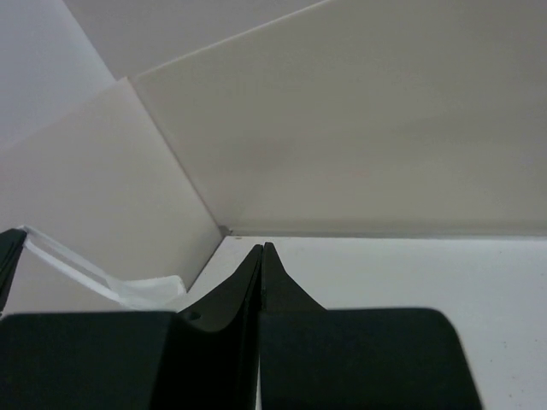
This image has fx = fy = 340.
Query: What depth would a depth sensor at the camera report for the surface at (80, 145)? Roughly is fine. Write numbers in words.
Result: Seventy-eight centimetres.
Query: What's the camera depth reading for the surface at (461, 305)? Roughly is fine. Write numbers in words.
Result: Sixty-three centimetres.
Query: Let me know the depth of the surface at (314, 171). Roughly is fine. Write numbers in words.
Result: Eighty-two centimetres.
Query: The surface at (367, 79) is how far from the camera? Roughly is fine. Write numbers in words.
Result: Sixty-one centimetres.
